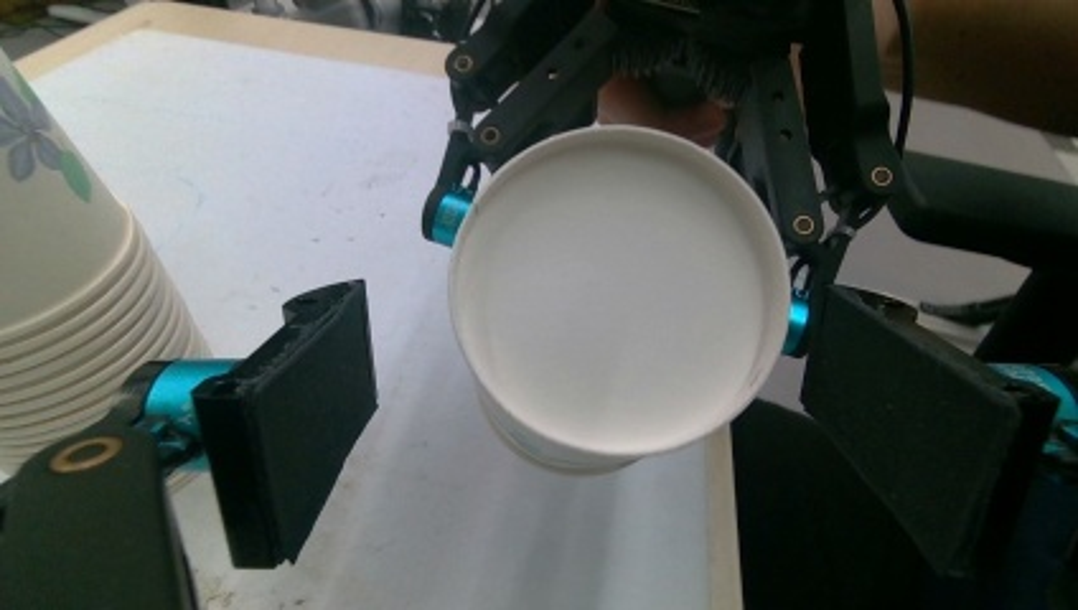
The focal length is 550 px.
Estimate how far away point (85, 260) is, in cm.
15.0
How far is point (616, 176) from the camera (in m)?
0.09
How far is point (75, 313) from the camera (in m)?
0.15
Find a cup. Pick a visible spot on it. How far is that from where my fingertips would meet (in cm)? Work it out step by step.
Where the fingertips would meet: at (586, 340), depth ≈ 11.4 cm
Cup: at (619, 273), depth ≈ 9.0 cm
Ahead = object depth - fingertip depth = 9.0 - 11.4 = -2.4 cm
Right of the fingertips ≈ 0.3 cm
Down from the fingertips ≈ -1.3 cm
Total distance = √(ahead² + right² + down²) = √((-2.4)² + 0.3² + (-1.3)²) = 2.7 cm
